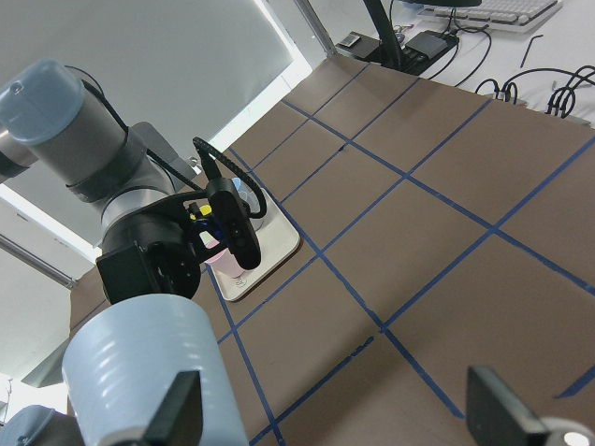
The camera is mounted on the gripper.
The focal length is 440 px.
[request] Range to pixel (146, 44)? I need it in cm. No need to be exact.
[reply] 222 centimetres
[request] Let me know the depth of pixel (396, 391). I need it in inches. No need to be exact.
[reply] 25 inches
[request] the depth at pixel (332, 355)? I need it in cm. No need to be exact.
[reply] 73 centimetres
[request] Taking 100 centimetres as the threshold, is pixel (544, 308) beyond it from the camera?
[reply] No
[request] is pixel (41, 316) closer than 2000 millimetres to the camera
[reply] No
